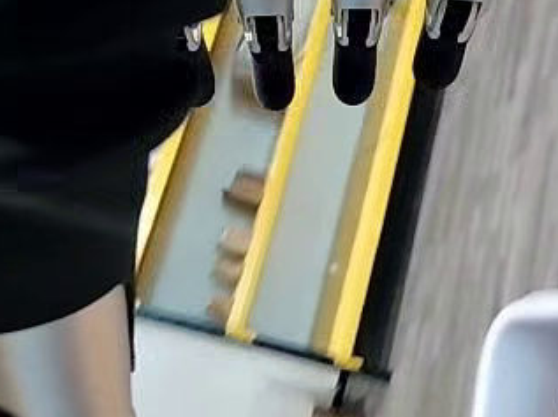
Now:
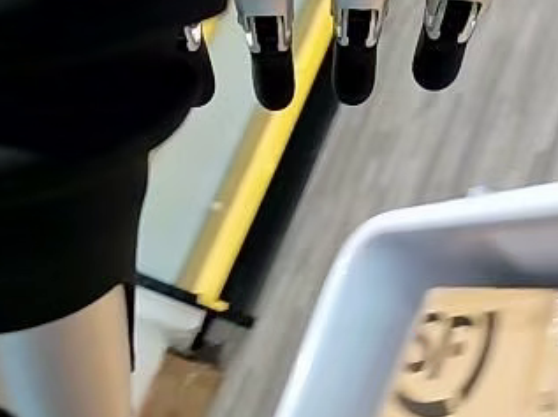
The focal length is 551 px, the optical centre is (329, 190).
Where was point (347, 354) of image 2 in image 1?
out of view
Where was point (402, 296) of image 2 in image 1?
[549, 372]
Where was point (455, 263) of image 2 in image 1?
out of view
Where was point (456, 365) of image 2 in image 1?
out of view
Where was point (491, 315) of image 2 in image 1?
out of view
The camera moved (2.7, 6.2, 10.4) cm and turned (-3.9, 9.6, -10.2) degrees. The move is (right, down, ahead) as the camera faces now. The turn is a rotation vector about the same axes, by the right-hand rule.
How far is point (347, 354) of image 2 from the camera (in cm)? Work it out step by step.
In image 1: out of view, so can't triangulate
Depth ≈ 33.6 cm
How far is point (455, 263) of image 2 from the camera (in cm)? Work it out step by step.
In image 1: out of view, so can't triangulate
Depth ≈ 31.5 cm
